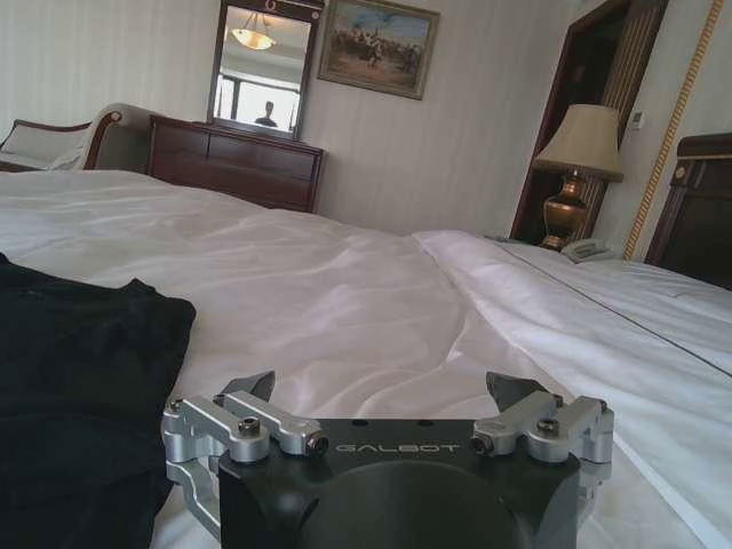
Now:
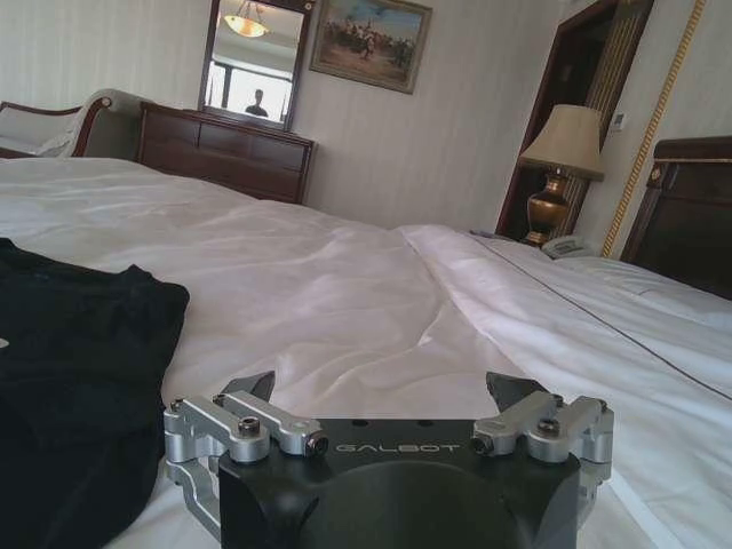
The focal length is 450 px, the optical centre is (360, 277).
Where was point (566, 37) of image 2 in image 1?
[578, 37]
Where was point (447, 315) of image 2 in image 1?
[474, 325]
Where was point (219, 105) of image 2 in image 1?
[228, 117]
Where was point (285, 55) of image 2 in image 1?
[292, 66]
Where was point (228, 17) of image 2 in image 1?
[235, 31]
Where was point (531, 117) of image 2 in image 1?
[543, 118]
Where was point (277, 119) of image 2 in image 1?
[286, 129]
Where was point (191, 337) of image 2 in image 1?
[197, 358]
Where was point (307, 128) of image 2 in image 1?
[316, 137]
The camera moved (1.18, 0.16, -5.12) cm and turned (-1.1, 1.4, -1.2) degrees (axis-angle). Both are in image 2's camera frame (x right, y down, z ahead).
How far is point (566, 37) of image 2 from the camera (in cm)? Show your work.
Same point in image 1: (578, 37)
Lens distortion: small
Corrected for the turn = (578, 37) rotated by (1.1, -1.4, 1.2) degrees = (572, 33)
Shift in x = 572 - 566 = 6 px, too small to triangulate
Depth by eye: about 320.4 cm
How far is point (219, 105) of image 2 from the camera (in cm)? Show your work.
Same point in image 1: (228, 117)
Lens distortion: small
Corrected for the turn = (228, 117) rotated by (1.1, -1.4, 1.2) degrees = (219, 103)
Shift in y = 103 - 105 = -2 px, too small to triangulate
Depth by eye: about 336.1 cm
